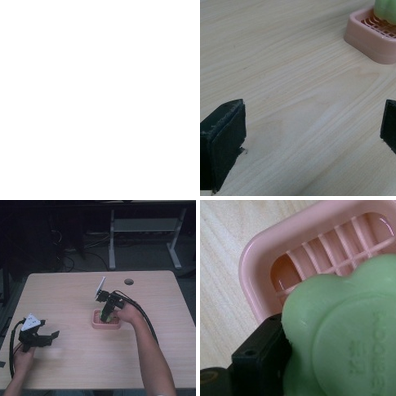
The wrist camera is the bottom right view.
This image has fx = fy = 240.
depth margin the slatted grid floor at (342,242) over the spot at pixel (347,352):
1.8 in
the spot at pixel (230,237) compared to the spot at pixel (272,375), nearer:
The spot at pixel (272,375)
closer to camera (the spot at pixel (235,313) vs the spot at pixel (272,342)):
The spot at pixel (272,342)
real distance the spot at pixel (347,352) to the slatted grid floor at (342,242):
2.5 in
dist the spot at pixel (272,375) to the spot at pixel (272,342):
0.4 in
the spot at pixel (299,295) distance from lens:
3.0 in
